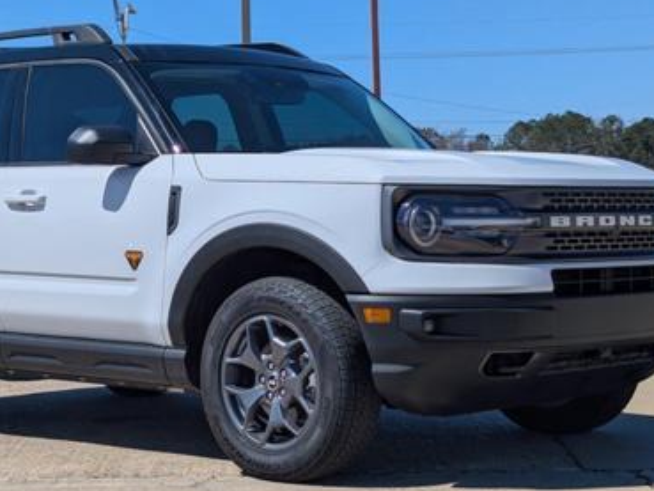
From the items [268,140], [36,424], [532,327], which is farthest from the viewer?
[36,424]

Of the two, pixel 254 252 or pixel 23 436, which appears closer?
pixel 254 252

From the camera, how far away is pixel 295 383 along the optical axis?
5.16 m

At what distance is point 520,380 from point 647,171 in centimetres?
134

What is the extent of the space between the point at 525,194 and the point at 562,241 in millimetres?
281

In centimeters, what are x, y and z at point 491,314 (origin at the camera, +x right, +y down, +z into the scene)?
(64, 27, 479)

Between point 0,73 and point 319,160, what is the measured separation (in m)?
2.26

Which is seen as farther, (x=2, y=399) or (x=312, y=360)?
(x=2, y=399)

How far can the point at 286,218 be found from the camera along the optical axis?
16.8ft

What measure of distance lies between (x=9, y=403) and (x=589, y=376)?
426cm

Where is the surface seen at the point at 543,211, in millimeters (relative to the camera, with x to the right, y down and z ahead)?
(880, -138, 5044)

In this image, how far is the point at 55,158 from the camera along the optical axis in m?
6.09

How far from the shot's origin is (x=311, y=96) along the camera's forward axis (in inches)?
251

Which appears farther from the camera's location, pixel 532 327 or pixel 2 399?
pixel 2 399

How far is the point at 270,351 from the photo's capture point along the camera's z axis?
17.2 feet

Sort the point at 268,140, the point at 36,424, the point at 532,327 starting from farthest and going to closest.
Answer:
the point at 36,424
the point at 268,140
the point at 532,327

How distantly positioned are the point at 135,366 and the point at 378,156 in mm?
1516

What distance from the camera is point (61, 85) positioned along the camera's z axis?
621 centimetres

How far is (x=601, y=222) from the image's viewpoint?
17.3 ft

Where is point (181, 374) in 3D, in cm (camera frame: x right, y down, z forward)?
(-66, 58, 555)

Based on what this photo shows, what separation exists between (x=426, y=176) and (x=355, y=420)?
3.36 feet

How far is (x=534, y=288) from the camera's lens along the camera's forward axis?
4878 millimetres

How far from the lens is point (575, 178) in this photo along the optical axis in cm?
518
